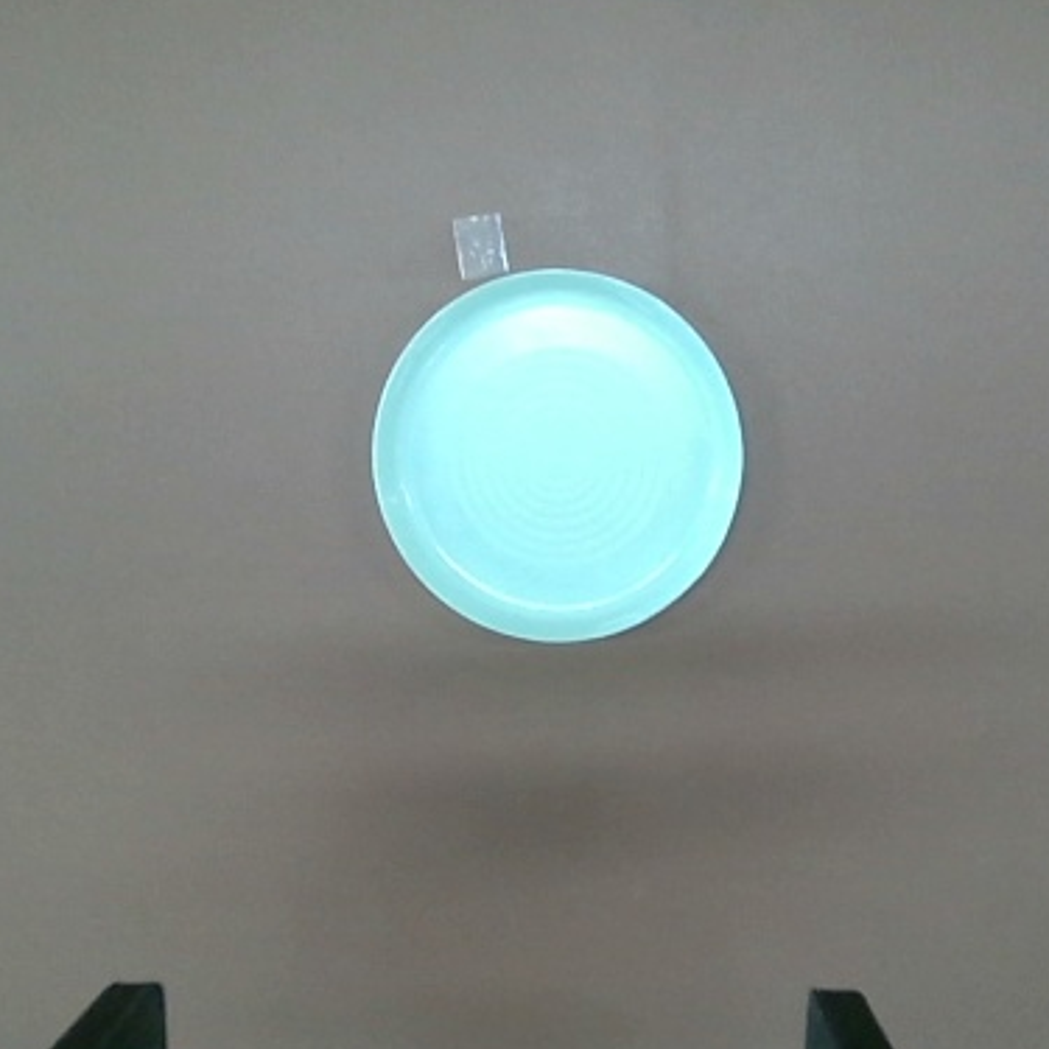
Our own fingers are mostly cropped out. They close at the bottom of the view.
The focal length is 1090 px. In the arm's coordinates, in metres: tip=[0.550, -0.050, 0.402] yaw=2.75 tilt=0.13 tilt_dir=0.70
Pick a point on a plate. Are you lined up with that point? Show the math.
Plate: pixel (558, 423)
Where the gripper would land: (582, 565)
Error right in the picture: about -0.011 m
Error up in the picture: about 0.073 m
Picture right, in the arm's axes = (cos(yaw), sin(yaw)) = (cos(2.75), sin(2.75)) = (-0.924, 0.382)
Picture up, in the arm's axes = (-sin(yaw), cos(yaw)) = (-0.382, -0.924)
Move = error right * picture right + error up * picture up = -0.011 * (-0.924, 0.382) + 0.073 * (-0.382, -0.924) = (-0.018, -0.072) m
Goal = tip + move = (0.550, -0.050) + (-0.018, -0.072) = (0.532, -0.122) m
Distance to move = sqrt((-0.018)^2 + (-0.072)^2) = 0.074 m
Lined up (within 0.02 m)? 0.074 >= 0.02, so no
